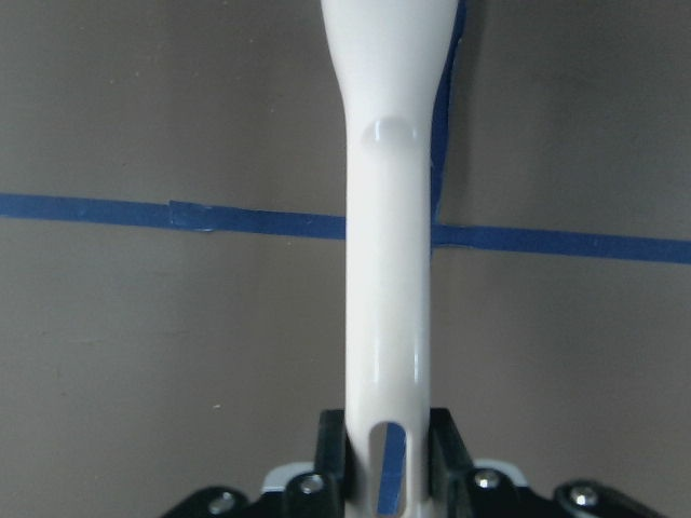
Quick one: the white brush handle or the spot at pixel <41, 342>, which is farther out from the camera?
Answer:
The spot at pixel <41, 342> is farther.
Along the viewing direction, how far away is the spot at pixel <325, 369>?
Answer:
Its depth is about 0.223 metres.
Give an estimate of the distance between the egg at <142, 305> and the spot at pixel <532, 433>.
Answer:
I don't see the egg anywhere in the frame.
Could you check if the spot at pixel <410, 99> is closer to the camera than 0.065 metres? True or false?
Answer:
False.
